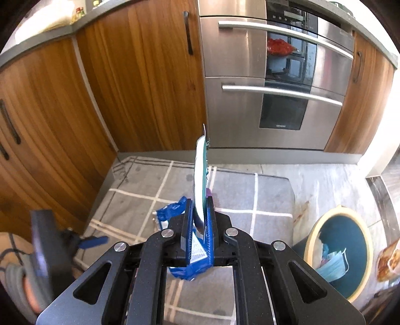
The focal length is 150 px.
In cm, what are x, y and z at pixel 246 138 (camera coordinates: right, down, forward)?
(19.3, -11.1, 61.8)

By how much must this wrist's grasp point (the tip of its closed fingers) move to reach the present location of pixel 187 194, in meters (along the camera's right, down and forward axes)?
(-0.033, 0.037, 0.256)

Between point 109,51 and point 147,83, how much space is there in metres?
0.206

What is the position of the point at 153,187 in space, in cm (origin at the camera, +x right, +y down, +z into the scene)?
(-12.9, 6.0, 40.8)

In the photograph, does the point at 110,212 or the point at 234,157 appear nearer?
the point at 110,212

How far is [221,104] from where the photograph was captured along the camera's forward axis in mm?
515

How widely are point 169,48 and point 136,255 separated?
0.512 m

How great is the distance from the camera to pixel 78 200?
441mm

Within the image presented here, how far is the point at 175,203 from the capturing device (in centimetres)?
34.7

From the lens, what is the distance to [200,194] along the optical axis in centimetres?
11.2

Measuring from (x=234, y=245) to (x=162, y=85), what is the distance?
0.532 meters

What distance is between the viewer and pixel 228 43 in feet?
1.137

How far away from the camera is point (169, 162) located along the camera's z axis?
0.463m

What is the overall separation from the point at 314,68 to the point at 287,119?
0.241 metres

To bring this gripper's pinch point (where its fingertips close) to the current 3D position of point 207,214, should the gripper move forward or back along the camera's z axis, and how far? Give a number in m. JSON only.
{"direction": "back", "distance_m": 0.032}

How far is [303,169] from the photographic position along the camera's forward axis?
67.7 cm

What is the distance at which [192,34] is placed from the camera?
0.333 m

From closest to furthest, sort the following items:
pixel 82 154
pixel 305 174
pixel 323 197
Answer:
pixel 82 154 < pixel 323 197 < pixel 305 174

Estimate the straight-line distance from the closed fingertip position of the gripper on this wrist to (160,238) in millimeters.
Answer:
61

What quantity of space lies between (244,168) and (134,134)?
21.19 inches

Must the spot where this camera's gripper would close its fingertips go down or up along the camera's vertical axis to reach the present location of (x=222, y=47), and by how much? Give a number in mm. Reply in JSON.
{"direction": "up", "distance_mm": 391}

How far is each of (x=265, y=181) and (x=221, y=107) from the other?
0.992ft

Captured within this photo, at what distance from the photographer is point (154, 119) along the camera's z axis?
22.66 inches

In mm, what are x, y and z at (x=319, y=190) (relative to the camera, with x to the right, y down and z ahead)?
(578, 124, 579)

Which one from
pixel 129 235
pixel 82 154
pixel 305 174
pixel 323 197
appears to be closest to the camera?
pixel 129 235

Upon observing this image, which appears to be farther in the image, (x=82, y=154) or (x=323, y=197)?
(x=323, y=197)

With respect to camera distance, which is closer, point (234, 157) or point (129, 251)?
point (129, 251)
